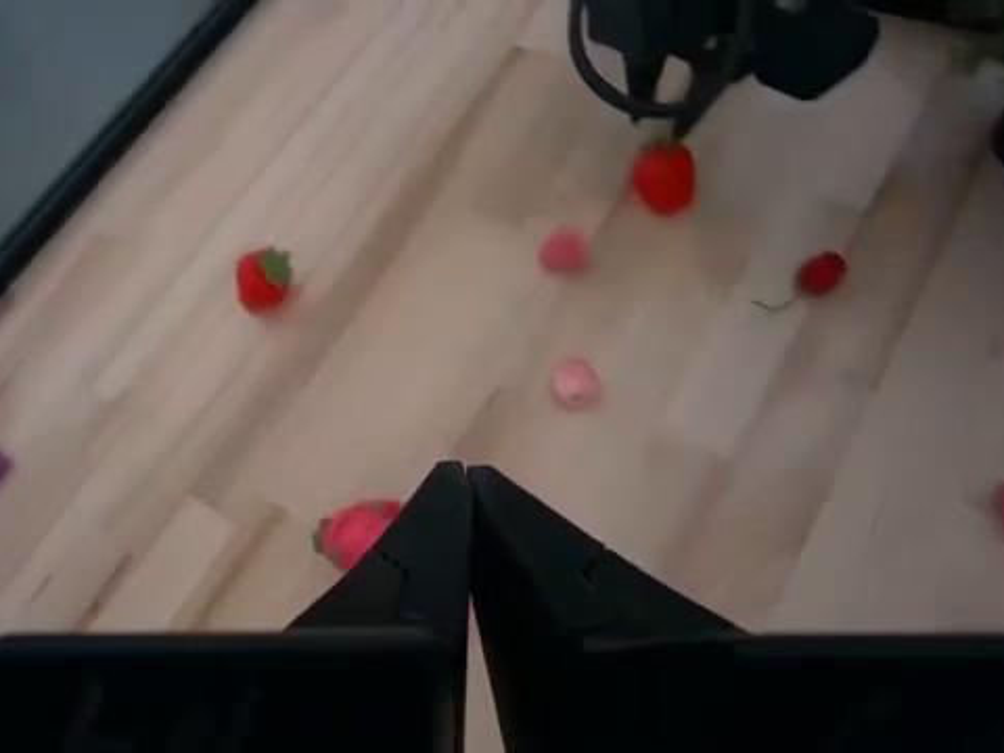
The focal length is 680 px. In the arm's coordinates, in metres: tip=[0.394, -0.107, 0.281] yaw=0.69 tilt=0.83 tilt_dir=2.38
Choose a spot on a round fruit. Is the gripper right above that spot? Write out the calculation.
Round fruit: at (356, 530)
Going straight down, the gripper lands at: (495, 660)
Gap right in the picture ≈ -0.069 m
Gap up in the picture ≈ 0.062 m
Picture right, in the arm's axes = (cos(yaw), sin(yaw)) = (cos(0.69), sin(0.69)) = (0.771, 0.637)
Picture up, in the arm's axes = (-sin(yaw), cos(yaw)) = (-0.637, 0.771)
Move = gap right · picture right + gap up · picture up = -0.069 · (0.771, 0.637) + 0.062 · (-0.637, 0.771) = (-0.093, 0.004) m
New position = tip + move = (0.394, -0.107) + (-0.093, 0.004) = (0.301, -0.103) m
Length of the move = √((-0.093)² + 0.004²) = 0.093 m
Lined up (within 0.02 m)? 0.093 ≥ 0.02, so no
